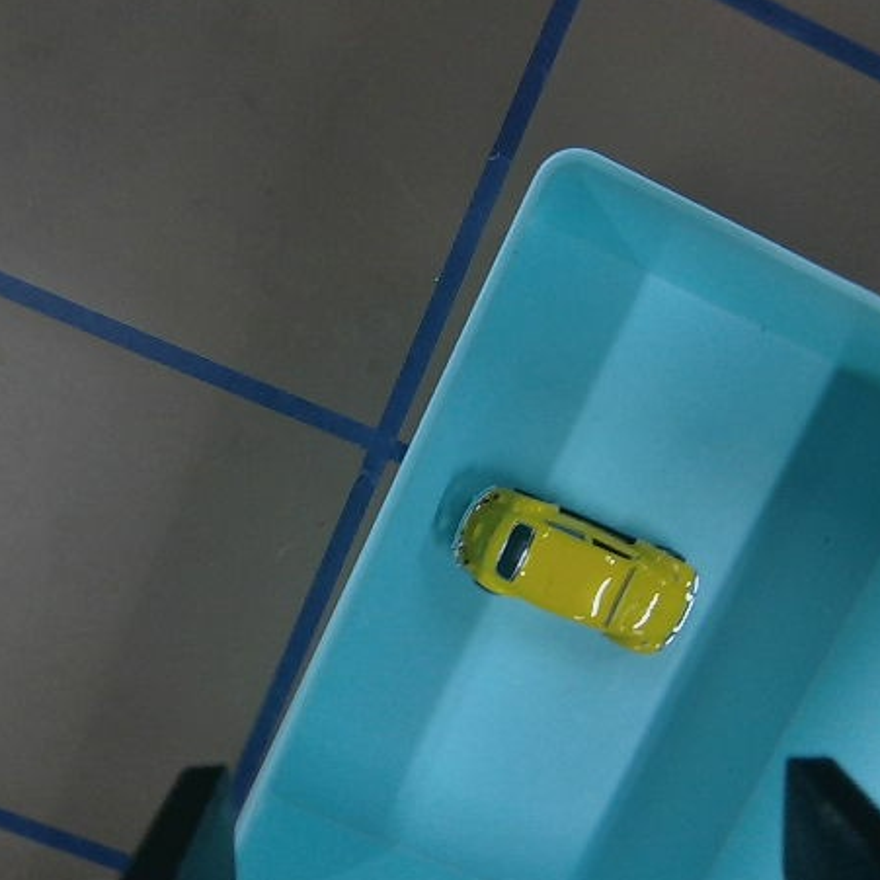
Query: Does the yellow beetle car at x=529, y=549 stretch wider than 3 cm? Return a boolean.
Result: true
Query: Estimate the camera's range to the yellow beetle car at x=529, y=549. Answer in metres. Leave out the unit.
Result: 0.384
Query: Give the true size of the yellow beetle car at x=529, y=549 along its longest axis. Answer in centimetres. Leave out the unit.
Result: 11.1
